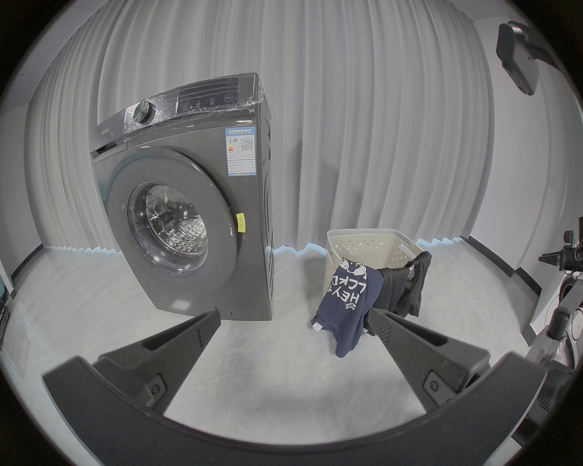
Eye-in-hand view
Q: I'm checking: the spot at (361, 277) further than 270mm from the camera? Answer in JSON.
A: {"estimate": true}
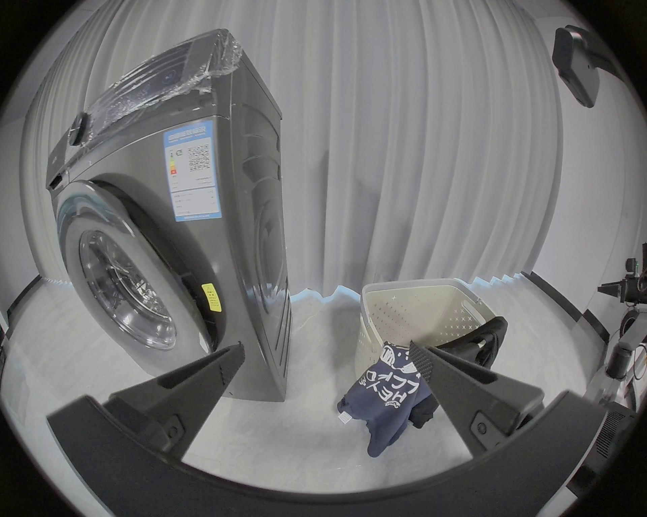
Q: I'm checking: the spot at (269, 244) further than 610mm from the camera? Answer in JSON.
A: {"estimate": false}
